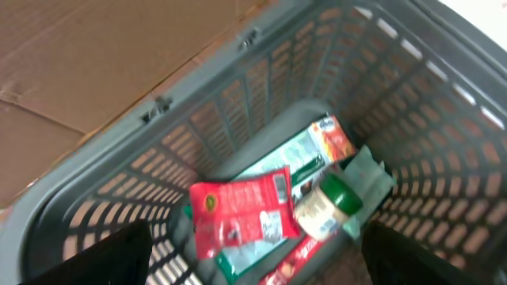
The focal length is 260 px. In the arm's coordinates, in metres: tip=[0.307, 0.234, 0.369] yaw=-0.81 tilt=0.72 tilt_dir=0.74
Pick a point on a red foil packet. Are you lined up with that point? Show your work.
Red foil packet: at (242, 209)
Spot straight below the gripper: (249, 218)
Gap right in the picture ≈ -0.012 m
Gap up in the picture ≈ 0.014 m
Picture right, in the arm's axes = (cos(yaw), sin(yaw)) = (cos(-0.81), sin(-0.81)) = (0.689, -0.724)
Picture up, in the arm's axes = (-sin(yaw), cos(yaw)) = (0.724, 0.689)
Move = gap right × picture right + gap up × picture up = -0.012 × (0.689, -0.724) + 0.014 × (0.724, 0.689) = (0.002, 0.018) m
Goal = tip + move = (0.307, 0.234) + (0.002, 0.018) = (0.309, 0.252) m
Length of the move = √(0.002² + 0.018²) = 0.018 m
Lined up (within 0.02 m)? 0.018 < 0.02, so yes
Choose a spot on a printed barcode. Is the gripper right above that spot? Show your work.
Printed barcode: at (279, 178)
Spot straight below the gripper: (249, 218)
Gap right in the picture ≈ 0.047 m
Gap up in the picture ≈ 0.063 m
Picture right, in the arm's axes = (cos(yaw), sin(yaw)) = (cos(-0.81), sin(-0.81)) = (0.689, -0.724)
Picture up, in the arm's axes = (-sin(yaw), cos(yaw)) = (0.724, 0.689)
Move = gap right × picture right + gap up × picture up = 0.047 × (0.689, -0.724) + 0.063 × (0.724, 0.689) = (0.078, 0.009) m
Goal = tip + move = (0.307, 0.234) + (0.078, 0.009) = (0.385, 0.243) m
Length of the move = √(0.078² + 0.009²) = 0.079 m
Lined up (within 0.02 m)? 0.079 ≥ 0.02, so no
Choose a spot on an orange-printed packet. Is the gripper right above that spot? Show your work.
Orange-printed packet: at (326, 131)
Spot straight below the gripper: (249, 218)
Gap right in the picture ≈ 0.127 m
Gap up in the picture ≈ 0.141 m
Picture right, in the arm's axes = (cos(yaw), sin(yaw)) = (cos(-0.81), sin(-0.81)) = (0.689, -0.724)
Picture up, in the arm's axes = (-sin(yaw), cos(yaw)) = (0.724, 0.689)
Move = gap right × picture right + gap up × picture up = 0.127 × (0.689, -0.724) + 0.141 × (0.724, 0.689) = (0.190, 0.005) m
Goal = tip + move = (0.307, 0.234) + (0.190, 0.005) = (0.497, 0.239) m
Length of the move = √(0.190² + 0.005²) = 0.190 m
Lined up (within 0.02 m)? 0.190 ≥ 0.02, so no
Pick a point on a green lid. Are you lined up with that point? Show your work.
Green lid: at (337, 190)
Spot straight below the gripper: (249, 218)
Gap right in the picture ≈ 0.122 m
Gap up in the picture ≈ 0.040 m
Picture right, in the arm's axes = (cos(yaw), sin(yaw)) = (cos(-0.81), sin(-0.81)) = (0.689, -0.724)
Picture up, in the arm's axes = (-sin(yaw), cos(yaw)) = (0.724, 0.689)
Move = gap right × picture right + gap up × picture up = 0.122 × (0.689, -0.724) + 0.040 × (0.724, 0.689) = (0.113, -0.061) m
Goal = tip + move = (0.307, 0.234) + (0.113, -0.061) = (0.420, 0.173) m
Length of the move = √(0.113² + (-0.061)²) = 0.128 m
Lined up (within 0.02 m)? 0.128 ≥ 0.02, so no
